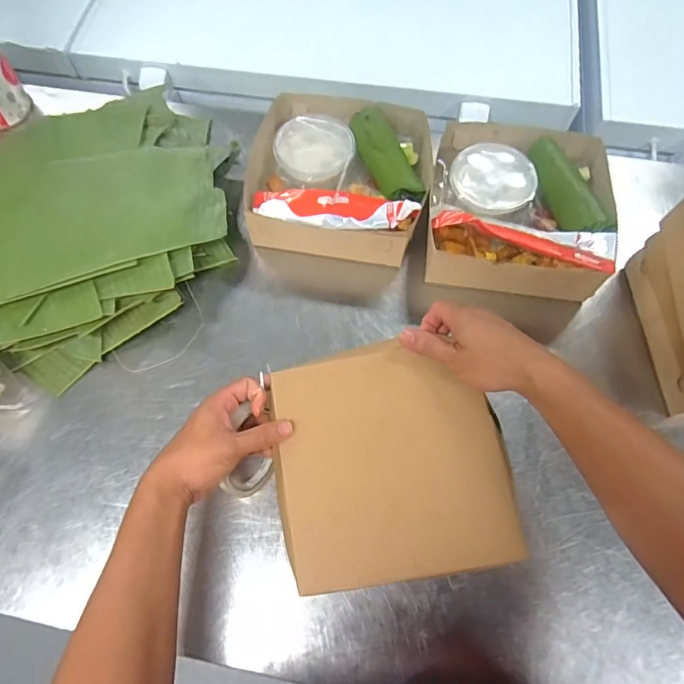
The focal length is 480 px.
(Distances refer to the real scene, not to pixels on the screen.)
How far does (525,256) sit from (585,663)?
42.0 centimetres

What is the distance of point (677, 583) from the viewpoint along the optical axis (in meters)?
0.34

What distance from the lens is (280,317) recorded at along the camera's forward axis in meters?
0.58

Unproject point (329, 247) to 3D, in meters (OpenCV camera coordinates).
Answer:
(-0.017, -0.116, 0.587)

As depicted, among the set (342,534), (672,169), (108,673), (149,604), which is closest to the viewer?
(108,673)

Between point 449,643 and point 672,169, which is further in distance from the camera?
point 672,169

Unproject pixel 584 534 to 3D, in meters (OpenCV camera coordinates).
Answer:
(0.242, 0.193, 0.496)

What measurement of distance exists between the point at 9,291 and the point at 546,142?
67.3 centimetres

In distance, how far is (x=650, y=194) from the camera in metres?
0.78

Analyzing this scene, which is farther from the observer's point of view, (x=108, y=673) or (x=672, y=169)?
(x=672, y=169)

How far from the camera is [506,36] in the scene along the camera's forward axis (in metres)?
0.89

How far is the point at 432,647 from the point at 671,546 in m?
0.23

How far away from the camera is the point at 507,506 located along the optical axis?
0.42m

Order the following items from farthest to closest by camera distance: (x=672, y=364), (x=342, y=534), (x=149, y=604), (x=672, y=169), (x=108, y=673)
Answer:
(x=672, y=169)
(x=672, y=364)
(x=342, y=534)
(x=149, y=604)
(x=108, y=673)

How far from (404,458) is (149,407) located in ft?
0.98

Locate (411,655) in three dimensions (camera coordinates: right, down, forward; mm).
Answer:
(63, 293, 453)

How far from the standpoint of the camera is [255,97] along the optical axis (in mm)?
832

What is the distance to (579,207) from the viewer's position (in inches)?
22.54

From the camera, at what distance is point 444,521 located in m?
0.42

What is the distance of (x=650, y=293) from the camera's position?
1.867 feet

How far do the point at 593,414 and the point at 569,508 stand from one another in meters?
0.18

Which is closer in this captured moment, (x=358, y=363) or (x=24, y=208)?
(x=358, y=363)

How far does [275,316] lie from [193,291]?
0.369 ft
